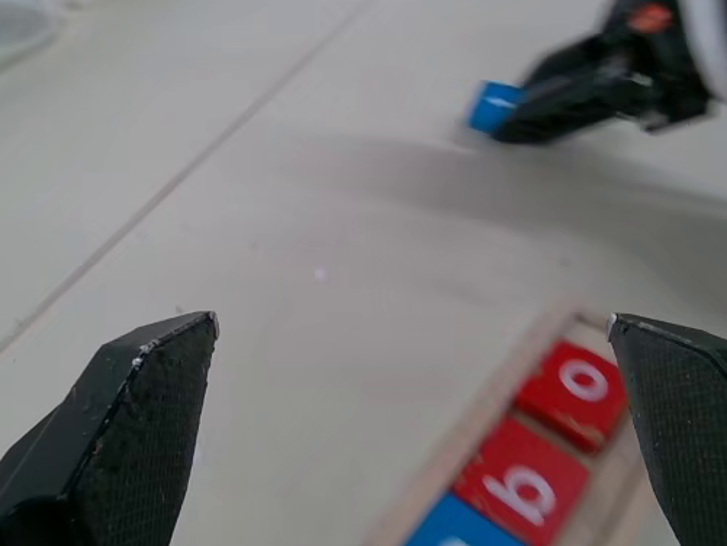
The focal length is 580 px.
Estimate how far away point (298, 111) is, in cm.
33.1
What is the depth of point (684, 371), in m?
0.079
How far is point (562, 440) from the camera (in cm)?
18.4
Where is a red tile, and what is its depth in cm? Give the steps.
Location: (521, 481)
Edges: (479, 450), (567, 514)
Size in pixels = √((567 - 479)² + (514 - 450)²) = 109 px
Physical size ≈ 3.0 cm
Depth = focal length · physical size / size in pixels = 580 · 3.0 / 109 = 16.0 cm
